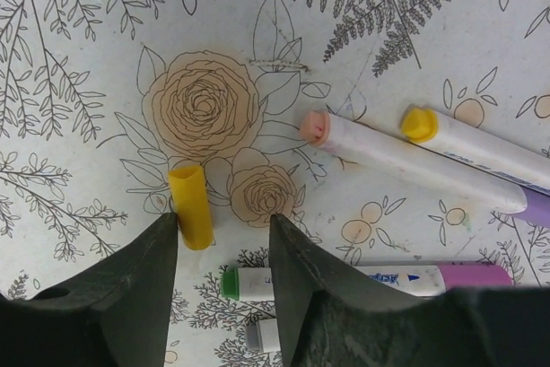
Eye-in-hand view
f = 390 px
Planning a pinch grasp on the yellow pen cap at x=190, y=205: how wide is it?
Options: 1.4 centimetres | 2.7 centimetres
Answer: 1.4 centimetres
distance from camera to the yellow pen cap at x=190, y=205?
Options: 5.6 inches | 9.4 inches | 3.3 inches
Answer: 5.6 inches
